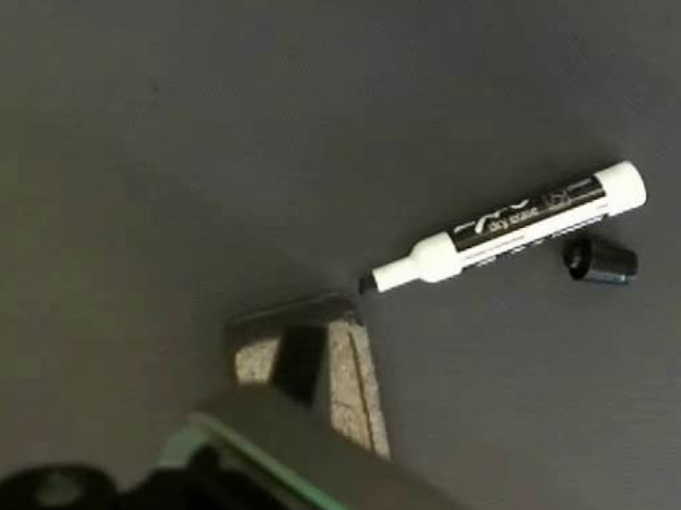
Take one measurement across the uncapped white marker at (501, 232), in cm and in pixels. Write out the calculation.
Actual span ≈ 12.2 cm
Edge pixels: (359, 286), (643, 179)
Span in pixels = √((643 − 359)² + (286 − 179)²) = 303 px
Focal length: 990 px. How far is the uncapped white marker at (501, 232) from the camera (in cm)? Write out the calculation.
Depth = focal length × actual span ÷ span in pixels = 990 × 12.2 ÷ 303 = 39.9 cm
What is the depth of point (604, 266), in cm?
40.5
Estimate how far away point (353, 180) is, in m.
0.37
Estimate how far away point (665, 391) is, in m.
0.44
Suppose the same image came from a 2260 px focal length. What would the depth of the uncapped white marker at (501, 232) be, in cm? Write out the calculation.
Depth = focal length × actual span ÷ span in pixels = 2260 × 12.2 ÷ 303 = 91.0 cm
